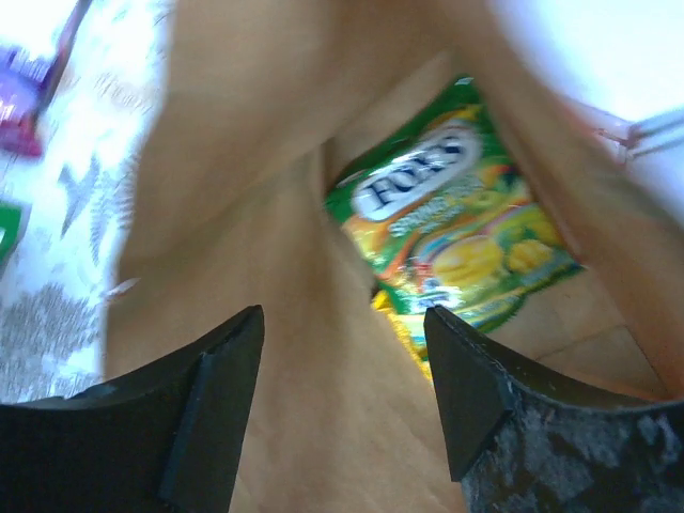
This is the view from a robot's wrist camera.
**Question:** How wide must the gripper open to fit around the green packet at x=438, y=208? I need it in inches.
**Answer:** 5.0

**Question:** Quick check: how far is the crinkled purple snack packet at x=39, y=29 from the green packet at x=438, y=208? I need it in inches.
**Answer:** 11.3

